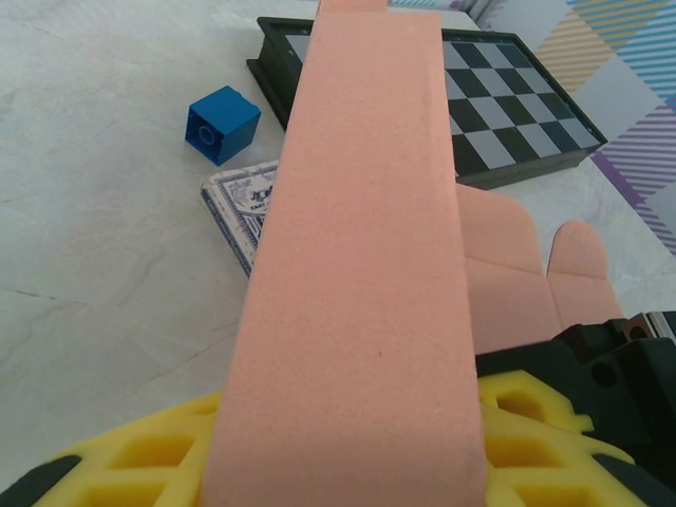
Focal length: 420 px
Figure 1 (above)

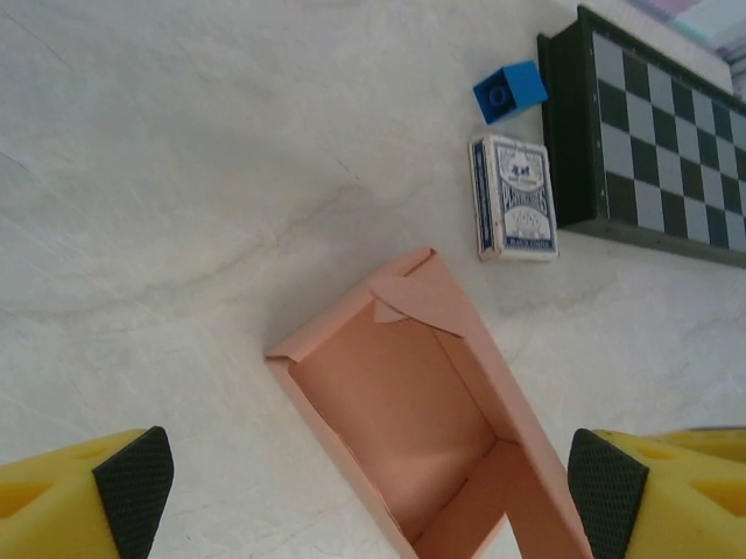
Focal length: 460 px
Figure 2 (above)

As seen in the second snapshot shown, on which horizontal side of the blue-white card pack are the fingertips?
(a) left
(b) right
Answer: a
